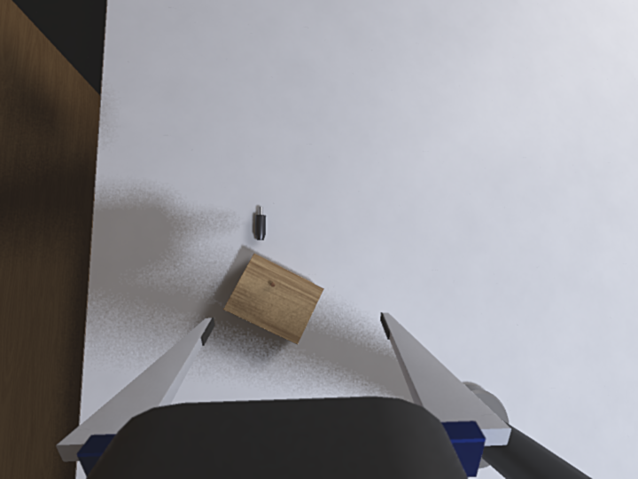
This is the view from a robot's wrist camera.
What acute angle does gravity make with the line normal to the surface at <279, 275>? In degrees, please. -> 0
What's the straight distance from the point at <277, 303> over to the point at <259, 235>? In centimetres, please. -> 8.2
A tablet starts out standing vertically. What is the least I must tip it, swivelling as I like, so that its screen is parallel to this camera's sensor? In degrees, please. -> 77
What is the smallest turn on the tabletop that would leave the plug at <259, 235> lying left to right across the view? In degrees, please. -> 89
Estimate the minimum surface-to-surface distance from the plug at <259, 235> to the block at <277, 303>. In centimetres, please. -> 1.7
